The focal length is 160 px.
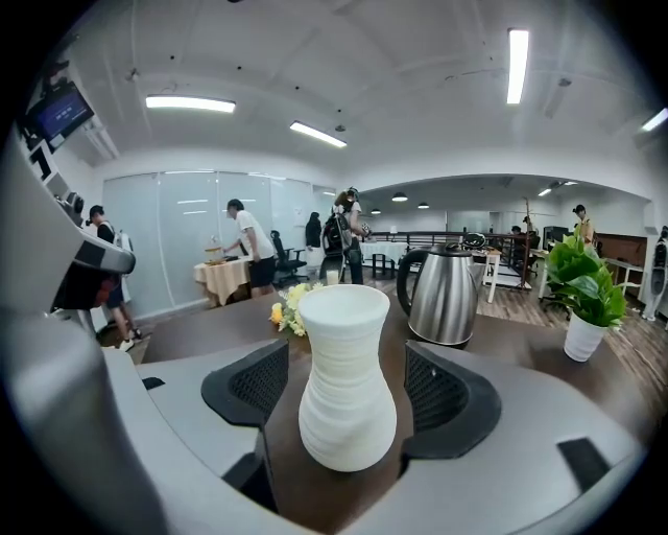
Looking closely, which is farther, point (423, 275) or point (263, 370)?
point (423, 275)

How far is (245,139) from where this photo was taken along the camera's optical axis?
8.050ft

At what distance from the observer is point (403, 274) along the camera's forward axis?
41.0 centimetres

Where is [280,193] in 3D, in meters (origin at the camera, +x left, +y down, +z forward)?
(1.373, -1.650, 3.210)

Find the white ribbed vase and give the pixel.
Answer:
[346, 375]

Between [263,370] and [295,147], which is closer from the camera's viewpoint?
[263,370]

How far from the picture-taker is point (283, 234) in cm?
336.2

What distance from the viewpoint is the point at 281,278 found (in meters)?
3.153

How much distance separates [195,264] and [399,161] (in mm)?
4603

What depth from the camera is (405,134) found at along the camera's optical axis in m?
2.675

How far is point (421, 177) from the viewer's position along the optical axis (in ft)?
9.473

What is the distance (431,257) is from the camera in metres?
0.317

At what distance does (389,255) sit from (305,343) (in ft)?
8.951

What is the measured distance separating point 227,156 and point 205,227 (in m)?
1.483

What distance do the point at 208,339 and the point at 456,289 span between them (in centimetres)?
60.2

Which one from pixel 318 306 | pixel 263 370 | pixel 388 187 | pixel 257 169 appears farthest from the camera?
pixel 388 187

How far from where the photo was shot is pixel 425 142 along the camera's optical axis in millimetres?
2518

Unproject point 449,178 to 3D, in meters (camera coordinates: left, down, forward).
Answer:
(-2.171, -1.809, 2.578)
